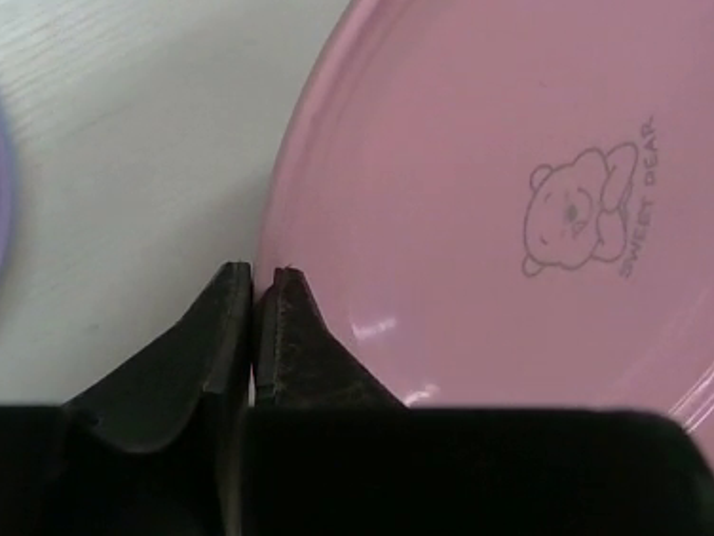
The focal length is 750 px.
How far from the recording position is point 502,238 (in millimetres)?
186

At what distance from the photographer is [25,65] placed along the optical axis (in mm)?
298

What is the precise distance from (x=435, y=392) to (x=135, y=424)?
12.9cm

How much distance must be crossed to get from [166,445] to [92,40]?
29.0 cm

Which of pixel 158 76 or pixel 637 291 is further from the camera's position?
pixel 158 76

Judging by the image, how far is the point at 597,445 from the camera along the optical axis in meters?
0.03

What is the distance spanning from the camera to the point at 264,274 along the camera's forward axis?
0.14 meters

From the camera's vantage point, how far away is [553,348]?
0.21 meters

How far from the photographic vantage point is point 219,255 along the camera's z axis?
1.128 ft

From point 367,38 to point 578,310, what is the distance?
10.3cm

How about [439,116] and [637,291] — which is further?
[637,291]

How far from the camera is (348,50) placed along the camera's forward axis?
133 millimetres

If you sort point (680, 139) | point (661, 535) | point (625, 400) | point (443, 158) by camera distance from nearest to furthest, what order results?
point (661, 535), point (443, 158), point (680, 139), point (625, 400)

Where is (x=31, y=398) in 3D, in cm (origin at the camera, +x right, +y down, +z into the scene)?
(-13.9, 5.6, 31.3)

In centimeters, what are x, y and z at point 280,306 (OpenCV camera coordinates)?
(-1.2, 0.6, 11.8)

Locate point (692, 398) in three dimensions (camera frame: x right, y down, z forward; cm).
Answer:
(10.0, 3.8, 23.6)

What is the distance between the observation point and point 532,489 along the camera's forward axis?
3.3cm

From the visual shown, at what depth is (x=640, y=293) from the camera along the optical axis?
218 mm

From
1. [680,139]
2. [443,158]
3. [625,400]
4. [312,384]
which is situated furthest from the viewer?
[625,400]

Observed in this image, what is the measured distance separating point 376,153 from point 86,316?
207 mm

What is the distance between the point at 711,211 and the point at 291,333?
0.520ft

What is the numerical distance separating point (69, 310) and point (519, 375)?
0.20 meters
